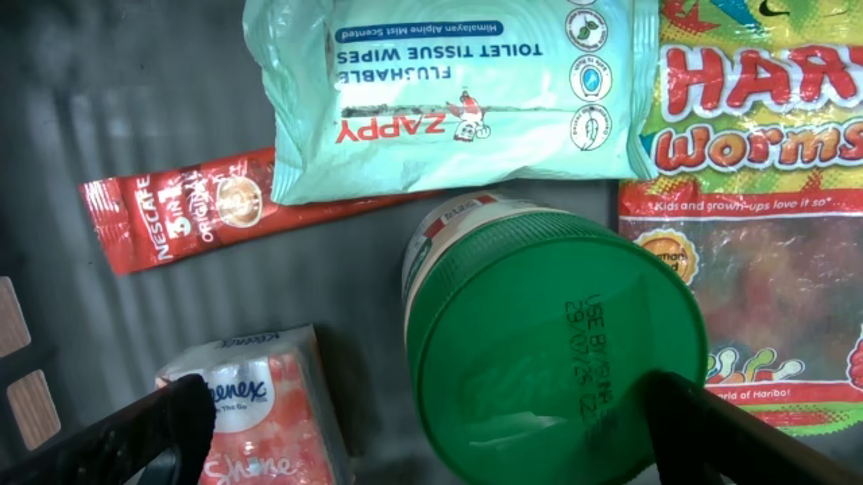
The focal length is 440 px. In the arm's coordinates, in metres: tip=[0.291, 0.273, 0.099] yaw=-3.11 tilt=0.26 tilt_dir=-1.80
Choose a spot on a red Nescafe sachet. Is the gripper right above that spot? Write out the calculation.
Red Nescafe sachet: pixel (177, 214)
Spot straight below the gripper: (428, 398)
Error right in the image ≈ -0.087 m
Error up in the image ≈ 0.030 m
Image right, in the arm's axes = (cos(yaw), sin(yaw)) = (cos(-3.11), sin(-3.11)) = (-1.000, -0.032)
Image up, in the arm's axes = (-sin(yaw), cos(yaw)) = (0.032, -1.000)
Move = error right × image right + error up × image up = -0.087 × (-1.000, -0.032) + 0.030 × (0.032, -1.000) = (0.088, -0.027) m
Target = tip + move = (0.291, 0.273) + (0.088, -0.027) = (0.379, 0.246) m
Length of the move = √(0.088² + (-0.027)²) = 0.092 m
Lined up (within 0.02 m)? 0.092 ≥ 0.02, so no
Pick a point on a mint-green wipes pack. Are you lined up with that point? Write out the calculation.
Mint-green wipes pack: pixel (459, 93)
Spot straight below the gripper: (428, 398)
Error right in the image ≈ 0.011 m
Error up in the image ≈ 0.071 m
Image right, in the arm's axes = (cos(yaw), sin(yaw)) = (cos(-3.11), sin(-3.11)) = (-1.000, -0.032)
Image up, in the arm's axes = (-sin(yaw), cos(yaw)) = (0.032, -1.000)
Move = error right × image right + error up × image up = 0.011 × (-1.000, -0.032) + 0.071 × (0.032, -1.000) = (-0.009, -0.071) m
Target = tip + move = (0.291, 0.273) + (-0.009, -0.071) = (0.282, 0.202) m
Length of the move = √((-0.009)² + (-0.071)²) = 0.072 m
Lined up (within 0.02 m)? 0.072 ≥ 0.02, so no
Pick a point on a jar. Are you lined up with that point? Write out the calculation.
Jar: pixel (553, 352)
Spot straight below the gripper: (428, 398)
Error right in the image ≈ 0.024 m
Error up in the image ≈ 0.013 m
Image right, in the arm's axes = (cos(yaw), sin(yaw)) = (cos(-3.11), sin(-3.11)) = (-1.000, -0.032)
Image up, in the arm's axes = (-sin(yaw), cos(yaw)) = (0.032, -1.000)
Move = error right × image right + error up × image up = 0.024 × (-1.000, -0.032) + 0.013 × (0.032, -1.000) = (-0.024, -0.014) m
Target = tip + move = (0.291, 0.273) + (-0.024, -0.014) = (0.267, 0.259) m
Length of the move = √((-0.024)² + (-0.014)²) = 0.028 m
Lined up (within 0.02 m)? 0.028 ≥ 0.02, so no
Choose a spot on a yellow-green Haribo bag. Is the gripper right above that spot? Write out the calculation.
Yellow-green Haribo bag: pixel (755, 160)
Spot straight below the gripper: (428, 398)
Error right in the image ≈ 0.114 m
Error up in the image ≈ 0.051 m
Image right, in the arm's axes = (cos(yaw), sin(yaw)) = (cos(-3.11), sin(-3.11)) = (-1.000, -0.032)
Image up, in the arm's axes = (-sin(yaw), cos(yaw)) = (0.032, -1.000)
Move = error right × image right + error up × image up = 0.114 × (-1.000, -0.032) + 0.051 × (0.032, -1.000) = (-0.112, -0.055) m
Target = tip + move = (0.291, 0.273) + (-0.112, -0.055) = (0.179, 0.218) m
Length of the move = √((-0.112)² + (-0.055)²) = 0.125 m
Lined up (within 0.02 m)? 0.125 ≥ 0.02, so no
